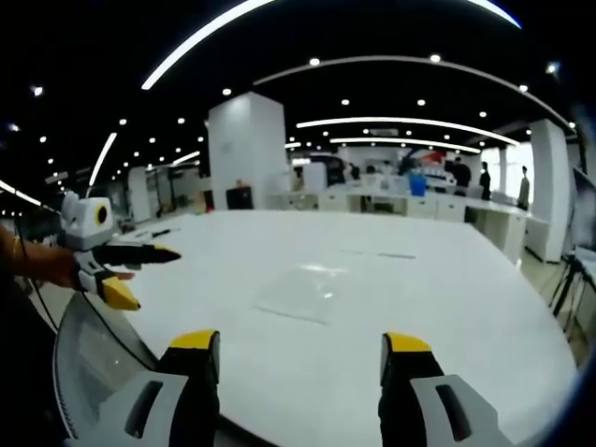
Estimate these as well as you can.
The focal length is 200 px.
Prompt: depth from camera for point <215, 381>
A) 0.128m B) 0.034m C) 0.247m D) 0.066m
Response: D

Prompt: Estimate the distance from the camera to the shiny rectangle seen at <302, 294>.
A) 0.419m B) 0.879m
Response: A

Prompt: What distance is point <468, 250> from the camera at?
A) 0.555m B) 0.224m C) 0.353m D) 0.143m
Response: A

Prompt: distance from camera to point <368, 146>?
A) 2.887m B) 1.547m C) 5.389m D) 0.829m
Response: C

Prompt: Tell me whether point <291, 224> is closer to the camera than point <210, 124>.
A) Yes B) No
Response: A

Prompt: Point <468, 250> and the shiny rectangle seen at <302, 294>: distance?
A) 0.668m B) 0.435m
Response: A

Prompt: I need to know if point <434, 158> is closer than 2.9m to the camera.
A) No B) Yes
Response: A

Prompt: What distance is point <268, 399> from the camera at?
A) 0.172m B) 0.309m
Response: A

